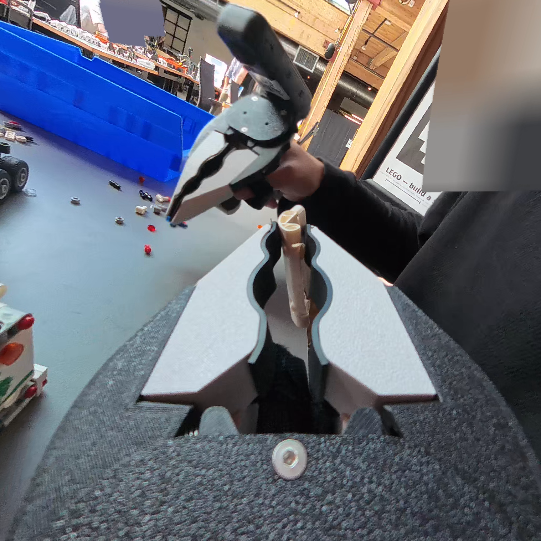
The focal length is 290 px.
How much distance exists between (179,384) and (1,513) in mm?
112

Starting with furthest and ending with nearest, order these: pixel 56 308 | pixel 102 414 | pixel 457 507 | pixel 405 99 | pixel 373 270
pixel 405 99
pixel 373 270
pixel 56 308
pixel 102 414
pixel 457 507

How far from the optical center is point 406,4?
13.034 ft

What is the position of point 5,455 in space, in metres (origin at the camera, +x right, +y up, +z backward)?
(-0.109, -0.076, -0.133)

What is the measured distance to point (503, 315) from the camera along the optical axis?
0.21m

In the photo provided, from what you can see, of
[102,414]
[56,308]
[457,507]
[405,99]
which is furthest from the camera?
[405,99]

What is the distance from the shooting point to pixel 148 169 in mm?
444

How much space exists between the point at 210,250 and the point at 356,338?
0.28m

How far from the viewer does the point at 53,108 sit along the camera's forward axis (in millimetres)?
414

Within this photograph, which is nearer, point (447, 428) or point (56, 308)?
point (447, 428)

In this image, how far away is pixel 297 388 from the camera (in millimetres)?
211

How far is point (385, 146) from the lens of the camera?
62.8cm

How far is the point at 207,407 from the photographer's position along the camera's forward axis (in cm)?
6.5

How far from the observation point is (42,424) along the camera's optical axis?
0.479 feet

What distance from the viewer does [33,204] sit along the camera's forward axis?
0.28 metres

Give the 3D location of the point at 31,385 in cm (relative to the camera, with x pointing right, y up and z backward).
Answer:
(-10.8, -5.2, -14.4)

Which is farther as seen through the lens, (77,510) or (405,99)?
(405,99)

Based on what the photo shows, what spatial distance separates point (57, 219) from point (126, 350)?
0.846ft

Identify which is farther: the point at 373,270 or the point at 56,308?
the point at 373,270

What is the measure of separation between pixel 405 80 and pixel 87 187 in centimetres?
71.5

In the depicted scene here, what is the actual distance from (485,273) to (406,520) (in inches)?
10.13

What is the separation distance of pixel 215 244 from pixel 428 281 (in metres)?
0.24

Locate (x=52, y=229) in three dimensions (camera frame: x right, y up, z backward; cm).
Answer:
(-18.4, 3.6, -26.1)
